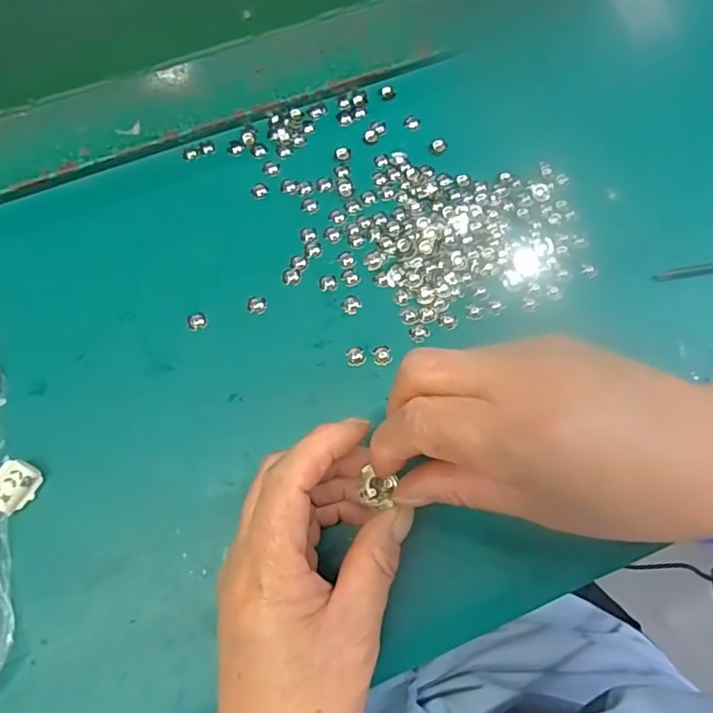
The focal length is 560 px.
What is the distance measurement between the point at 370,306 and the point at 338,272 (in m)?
0.027

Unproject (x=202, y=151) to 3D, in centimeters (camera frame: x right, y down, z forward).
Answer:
(-9.1, -12.1, 32.9)

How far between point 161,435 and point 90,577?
7.1cm

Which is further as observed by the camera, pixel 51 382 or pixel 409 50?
pixel 409 50

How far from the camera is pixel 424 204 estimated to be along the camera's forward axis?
319 millimetres

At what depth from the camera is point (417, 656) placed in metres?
0.259

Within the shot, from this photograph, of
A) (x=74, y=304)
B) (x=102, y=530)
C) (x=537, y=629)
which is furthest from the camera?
(x=537, y=629)

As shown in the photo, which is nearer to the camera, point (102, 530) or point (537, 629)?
point (102, 530)

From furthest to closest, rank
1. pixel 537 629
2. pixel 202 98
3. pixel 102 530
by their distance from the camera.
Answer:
pixel 537 629
pixel 202 98
pixel 102 530

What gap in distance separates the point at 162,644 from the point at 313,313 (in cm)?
17.3

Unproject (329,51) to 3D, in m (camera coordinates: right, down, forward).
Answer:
(-0.017, -0.187, 0.341)

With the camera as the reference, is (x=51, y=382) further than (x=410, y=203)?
No

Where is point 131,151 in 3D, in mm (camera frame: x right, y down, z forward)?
(-130, -118, 321)

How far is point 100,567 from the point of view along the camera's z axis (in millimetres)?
259

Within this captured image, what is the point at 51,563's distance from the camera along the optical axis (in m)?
0.258

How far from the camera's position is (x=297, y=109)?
33.8 cm

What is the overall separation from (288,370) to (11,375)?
0.465 feet

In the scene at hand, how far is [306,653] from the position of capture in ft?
0.629

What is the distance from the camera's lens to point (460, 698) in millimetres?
333

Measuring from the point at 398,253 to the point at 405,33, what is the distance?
149 mm

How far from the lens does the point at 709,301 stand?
304 millimetres

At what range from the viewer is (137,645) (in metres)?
0.249

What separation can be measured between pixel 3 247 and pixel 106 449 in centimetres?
13.2
